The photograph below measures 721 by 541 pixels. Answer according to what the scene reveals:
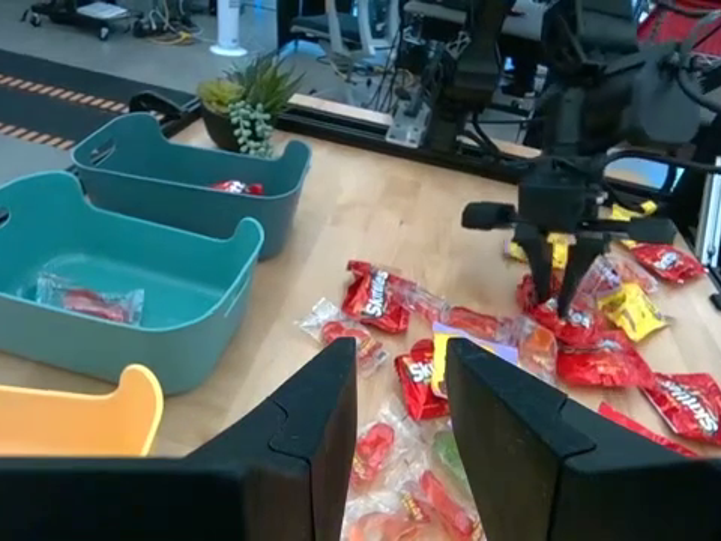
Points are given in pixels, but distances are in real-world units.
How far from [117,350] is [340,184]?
1.309 feet

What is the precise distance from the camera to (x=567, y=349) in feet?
1.414

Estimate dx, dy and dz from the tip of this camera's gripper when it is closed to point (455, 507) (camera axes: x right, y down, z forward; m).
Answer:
(0.047, 0.125, 0.185)

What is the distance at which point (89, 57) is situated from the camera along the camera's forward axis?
3462mm

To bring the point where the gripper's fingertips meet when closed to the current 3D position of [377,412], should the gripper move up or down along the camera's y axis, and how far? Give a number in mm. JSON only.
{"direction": "down", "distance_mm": 83}

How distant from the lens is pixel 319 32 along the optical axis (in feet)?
11.358

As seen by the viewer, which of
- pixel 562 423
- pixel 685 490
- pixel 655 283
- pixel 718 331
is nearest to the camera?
pixel 685 490

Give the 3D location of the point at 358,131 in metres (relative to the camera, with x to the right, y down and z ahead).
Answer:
(-0.003, -0.214, 0.752)

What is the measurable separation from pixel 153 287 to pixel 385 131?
47.2 centimetres

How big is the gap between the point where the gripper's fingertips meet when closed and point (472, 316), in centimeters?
33.7

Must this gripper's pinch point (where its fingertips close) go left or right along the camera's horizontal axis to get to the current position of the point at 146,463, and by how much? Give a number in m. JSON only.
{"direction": "left", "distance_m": 0.027}

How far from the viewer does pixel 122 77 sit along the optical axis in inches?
128.67

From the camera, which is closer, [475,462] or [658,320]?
[475,462]

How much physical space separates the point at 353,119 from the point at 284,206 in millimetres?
402

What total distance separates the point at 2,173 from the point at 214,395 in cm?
234.8

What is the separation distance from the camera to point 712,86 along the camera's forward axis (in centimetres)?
60.9

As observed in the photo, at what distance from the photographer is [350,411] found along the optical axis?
0.090 m

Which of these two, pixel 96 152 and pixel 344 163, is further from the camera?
pixel 344 163

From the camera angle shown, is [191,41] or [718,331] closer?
[718,331]

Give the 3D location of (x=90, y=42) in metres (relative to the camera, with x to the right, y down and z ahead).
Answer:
(-2.076, -1.752, 3.748)

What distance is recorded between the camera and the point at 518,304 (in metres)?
0.485

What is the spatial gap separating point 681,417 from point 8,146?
2.809 meters

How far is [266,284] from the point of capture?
45.1 cm

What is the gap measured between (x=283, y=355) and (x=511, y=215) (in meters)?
0.263

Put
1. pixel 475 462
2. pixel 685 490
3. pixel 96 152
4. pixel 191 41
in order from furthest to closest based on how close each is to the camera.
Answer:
pixel 191 41
pixel 96 152
pixel 475 462
pixel 685 490

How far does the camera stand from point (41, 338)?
11.99 inches

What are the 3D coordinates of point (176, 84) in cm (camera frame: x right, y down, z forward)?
(-124.6, -125.6, 330.3)
